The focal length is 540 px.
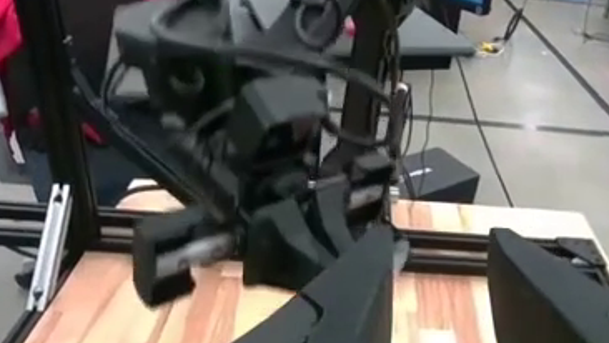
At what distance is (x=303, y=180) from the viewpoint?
1.141 feet

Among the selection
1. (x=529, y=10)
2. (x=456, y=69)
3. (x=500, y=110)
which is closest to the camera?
(x=500, y=110)

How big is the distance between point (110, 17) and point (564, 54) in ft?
13.33

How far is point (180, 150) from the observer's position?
379 mm

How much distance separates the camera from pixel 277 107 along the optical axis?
31.7 centimetres

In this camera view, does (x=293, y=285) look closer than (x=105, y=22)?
Yes

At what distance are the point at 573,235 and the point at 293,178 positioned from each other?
2.189ft

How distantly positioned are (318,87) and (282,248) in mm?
102

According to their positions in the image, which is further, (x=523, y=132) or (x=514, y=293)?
(x=523, y=132)

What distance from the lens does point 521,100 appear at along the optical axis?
355.6cm

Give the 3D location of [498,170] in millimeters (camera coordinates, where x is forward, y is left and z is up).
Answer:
(2756, -1029, 3)

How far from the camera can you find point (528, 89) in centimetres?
373.8

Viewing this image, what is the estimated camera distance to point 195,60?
0.34m

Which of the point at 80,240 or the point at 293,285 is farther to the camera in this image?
the point at 80,240

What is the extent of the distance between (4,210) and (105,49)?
0.85m

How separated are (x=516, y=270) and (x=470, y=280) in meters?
0.71

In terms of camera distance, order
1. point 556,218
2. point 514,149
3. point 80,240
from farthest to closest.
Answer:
1. point 514,149
2. point 556,218
3. point 80,240

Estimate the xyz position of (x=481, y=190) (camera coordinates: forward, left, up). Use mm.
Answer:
(2592, -880, -96)

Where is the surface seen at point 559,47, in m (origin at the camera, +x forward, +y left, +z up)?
(4.599, -2.319, 1.130)

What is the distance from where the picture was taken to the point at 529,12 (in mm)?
5469

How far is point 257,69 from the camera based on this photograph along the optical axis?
0.37m

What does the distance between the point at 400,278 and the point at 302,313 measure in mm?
707

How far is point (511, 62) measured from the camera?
419.9 cm
